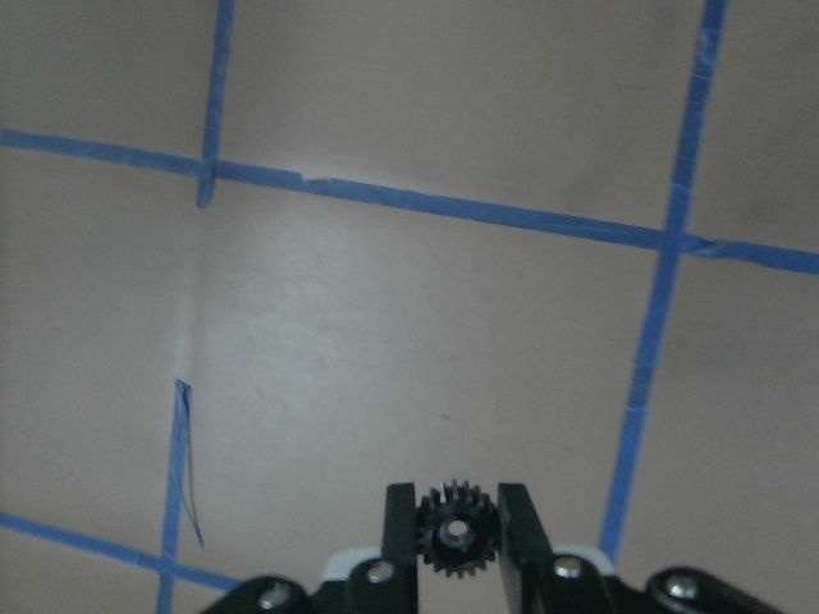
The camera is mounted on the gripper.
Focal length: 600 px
The Euclidean distance from the gripper fingertips to the small black bearing gear at [458, 525] is 1 cm.
